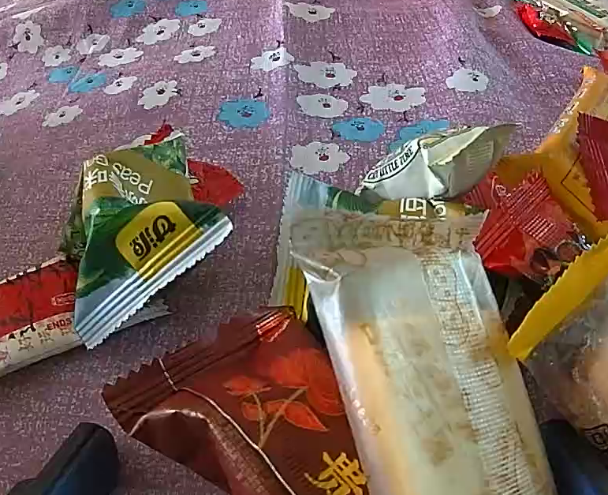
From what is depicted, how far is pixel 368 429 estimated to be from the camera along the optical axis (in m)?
0.075

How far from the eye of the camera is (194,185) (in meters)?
0.153

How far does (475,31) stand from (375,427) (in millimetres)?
227

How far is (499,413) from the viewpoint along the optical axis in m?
0.081

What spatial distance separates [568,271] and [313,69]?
0.523 feet

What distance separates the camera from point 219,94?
20.5cm

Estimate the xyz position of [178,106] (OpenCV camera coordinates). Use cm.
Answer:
(-5.5, -6.2, 20.2)

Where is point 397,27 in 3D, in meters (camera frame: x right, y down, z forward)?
(0.049, -0.120, 0.241)

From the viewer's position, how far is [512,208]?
0.119 metres

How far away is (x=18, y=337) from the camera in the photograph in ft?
0.386

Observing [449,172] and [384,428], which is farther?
[449,172]

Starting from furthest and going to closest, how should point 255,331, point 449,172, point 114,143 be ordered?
point 114,143
point 449,172
point 255,331

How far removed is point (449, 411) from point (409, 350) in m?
0.013

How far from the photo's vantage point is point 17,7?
34.2 centimetres

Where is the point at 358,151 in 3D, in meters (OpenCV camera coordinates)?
(0.020, -0.036, 0.177)

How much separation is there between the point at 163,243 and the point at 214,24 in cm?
18.8

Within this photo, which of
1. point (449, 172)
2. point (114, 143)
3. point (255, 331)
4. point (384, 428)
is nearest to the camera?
point (384, 428)

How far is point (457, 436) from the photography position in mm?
76

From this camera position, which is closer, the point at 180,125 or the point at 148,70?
the point at 180,125

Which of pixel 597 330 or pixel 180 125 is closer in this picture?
pixel 597 330

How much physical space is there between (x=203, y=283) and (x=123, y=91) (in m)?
0.127

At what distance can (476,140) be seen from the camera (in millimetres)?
122

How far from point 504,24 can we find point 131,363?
10.20 inches
